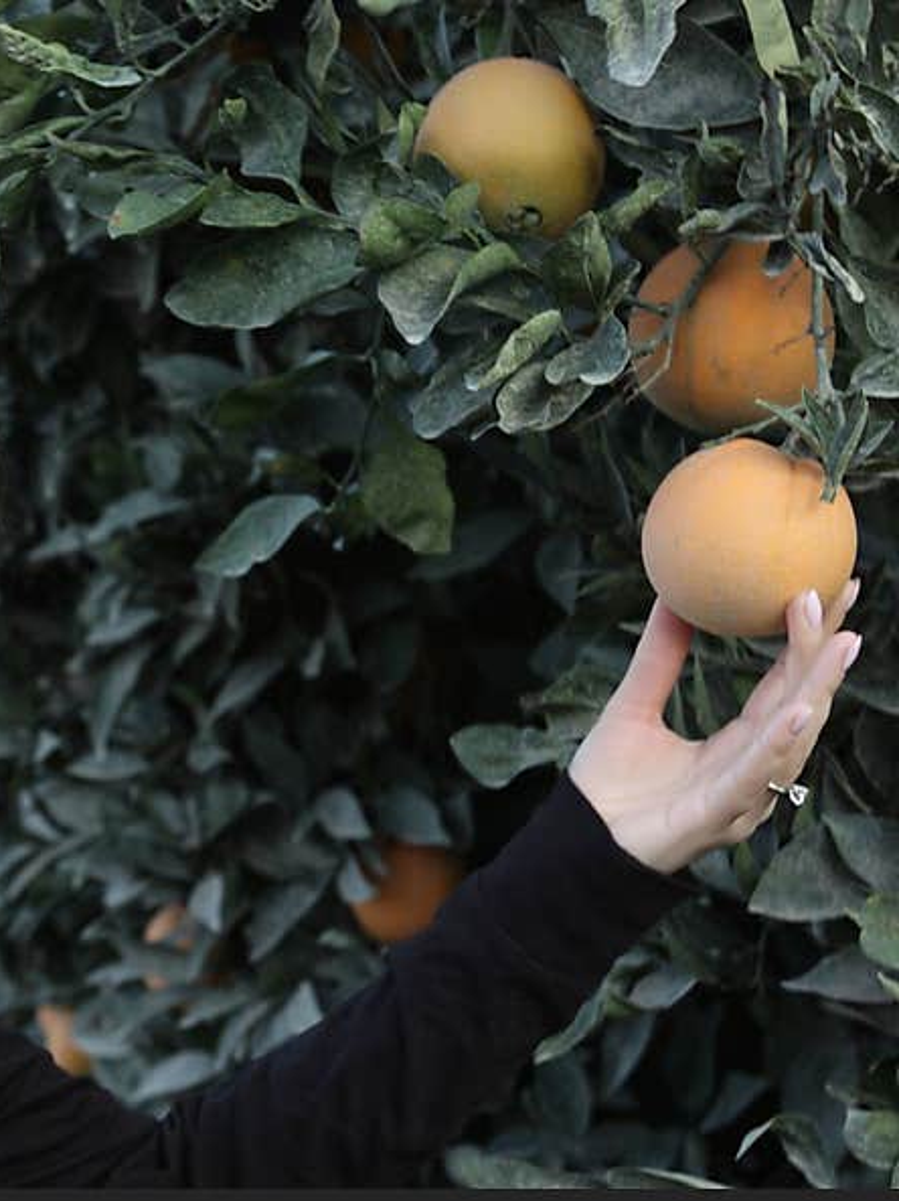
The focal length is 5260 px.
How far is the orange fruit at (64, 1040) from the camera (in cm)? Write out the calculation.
Opposite edges: (49, 1003), (77, 1075)
True size ≈ 3.7 cm
Size in pixels = √((77 − 49)² + (1075 − 1003)²) = 77 px
Depth = focal length × true size ÷ size in pixels = 5260 × 3.7 ÷ 77 = 252.8 cm
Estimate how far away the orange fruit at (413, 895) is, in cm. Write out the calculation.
Opposite edges: (436, 846), (380, 946)
True size ≈ 5.1 cm
Size in pixels = √((436 − 380)² + (946 − 846)²) = 115 px
Depth = focal length × true size ÷ size in pixels = 5260 × 5.1 ÷ 115 = 233.3 cm
